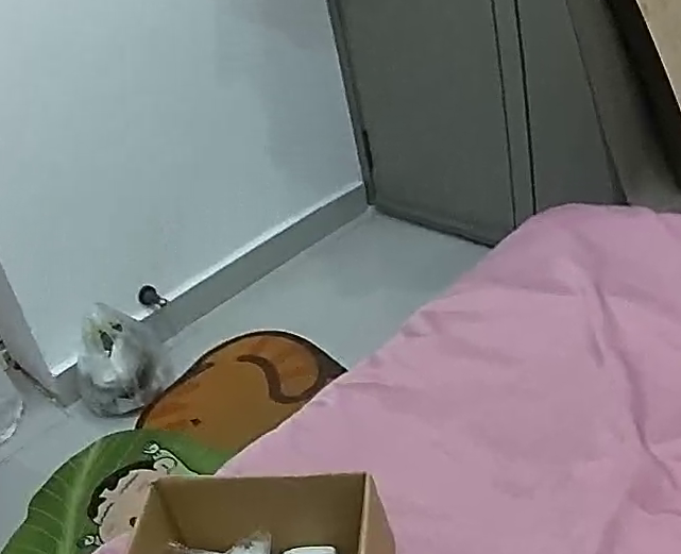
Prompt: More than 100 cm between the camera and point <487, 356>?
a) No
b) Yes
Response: a

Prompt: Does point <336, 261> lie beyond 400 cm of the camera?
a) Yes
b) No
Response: b

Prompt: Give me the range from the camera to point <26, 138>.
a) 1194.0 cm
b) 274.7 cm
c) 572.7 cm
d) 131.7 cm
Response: d

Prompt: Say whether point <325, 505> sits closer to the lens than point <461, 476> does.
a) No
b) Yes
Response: b

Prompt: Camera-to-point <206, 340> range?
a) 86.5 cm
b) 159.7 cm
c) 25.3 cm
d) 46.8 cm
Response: b

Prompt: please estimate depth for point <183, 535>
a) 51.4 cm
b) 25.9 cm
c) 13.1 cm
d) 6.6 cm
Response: a

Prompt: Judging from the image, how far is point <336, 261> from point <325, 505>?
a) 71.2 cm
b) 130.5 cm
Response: b

